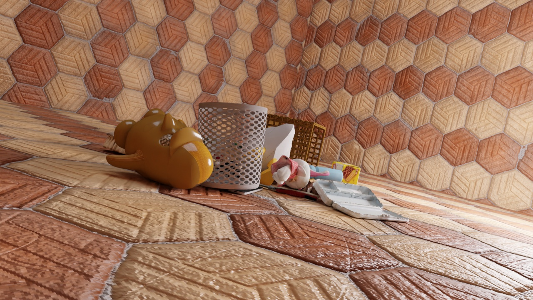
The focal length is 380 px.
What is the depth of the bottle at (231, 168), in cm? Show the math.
Endpoints: (213, 170), (245, 172)
Physical size ≈ 8.6 cm
Size in the image = √((245 - 213)² + (172 - 170)²) = 32 px
Depth = focal length · physical size / size in the image = 380 · 8.6 / 32 = 102.1 cm
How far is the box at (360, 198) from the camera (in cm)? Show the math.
Endpoints: (313, 183), (408, 221)
Physical size ≈ 26.5 cm
Size in the image = √((408 - 313)² + (221 - 183)²) = 102 px
Depth = focal length · physical size / size in the image = 380 · 26.5 / 102 = 98.7 cm
